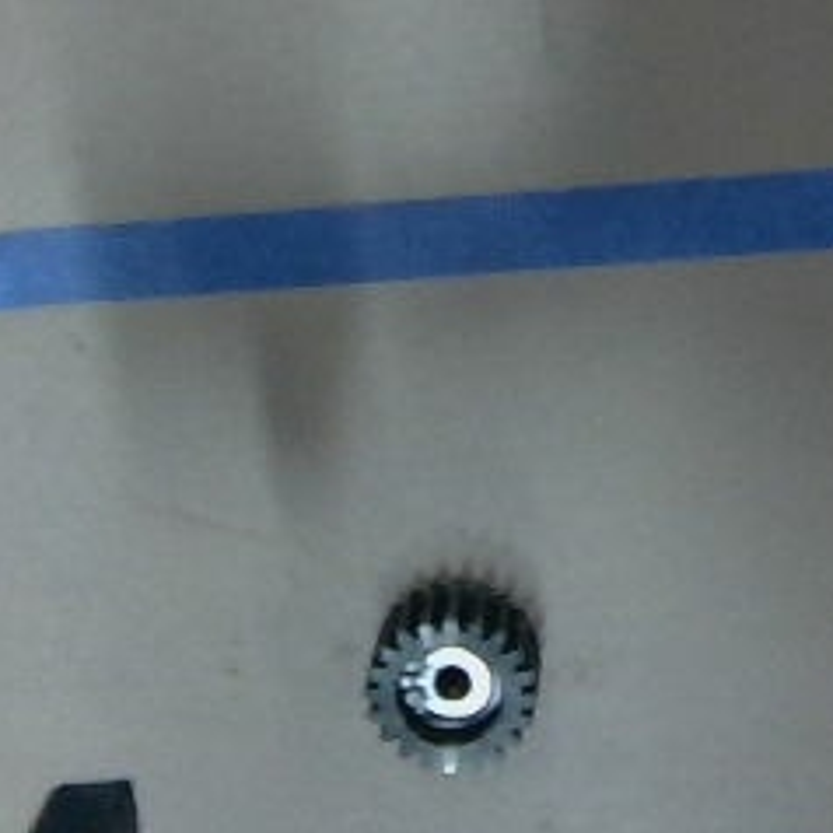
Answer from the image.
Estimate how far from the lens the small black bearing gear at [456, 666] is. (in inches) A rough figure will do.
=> The depth is 8 in.
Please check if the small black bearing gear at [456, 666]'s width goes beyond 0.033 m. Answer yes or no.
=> no
